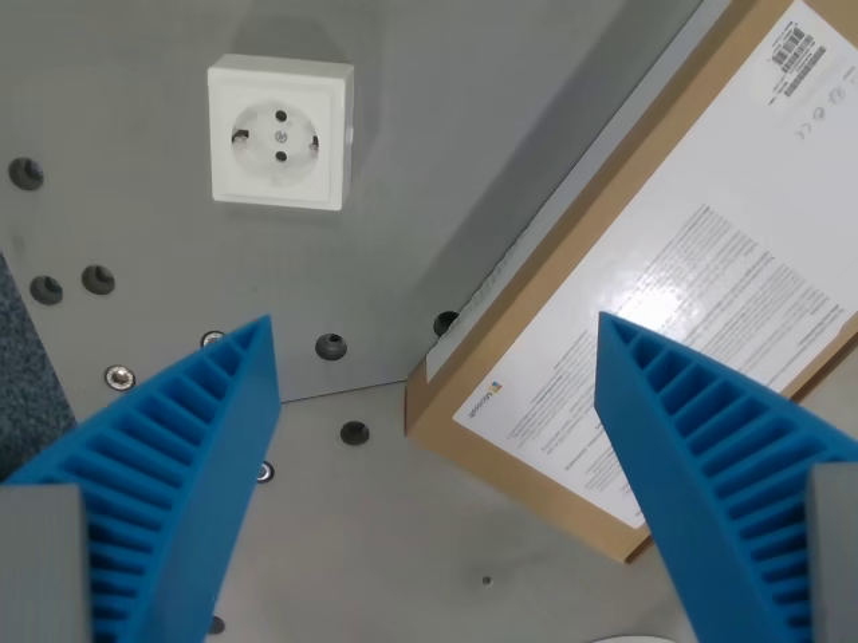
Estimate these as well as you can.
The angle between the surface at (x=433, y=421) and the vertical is 89 degrees.
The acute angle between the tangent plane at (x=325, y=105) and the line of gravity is 80 degrees.
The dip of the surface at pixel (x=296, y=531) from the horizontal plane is 0 degrees.
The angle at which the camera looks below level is 65 degrees.
